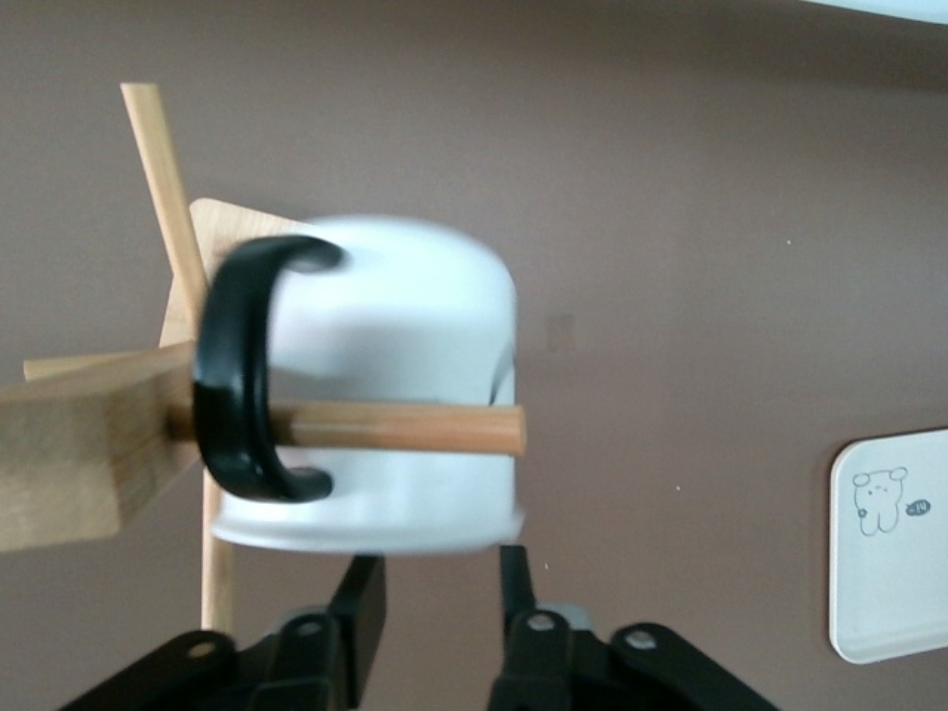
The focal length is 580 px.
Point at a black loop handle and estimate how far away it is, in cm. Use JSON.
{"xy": [231, 400], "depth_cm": 10.8}
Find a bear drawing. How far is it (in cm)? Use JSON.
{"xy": [877, 488], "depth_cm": 53.4}
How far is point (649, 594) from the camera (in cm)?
50.1
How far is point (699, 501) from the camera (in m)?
0.500
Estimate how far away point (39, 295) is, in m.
0.386
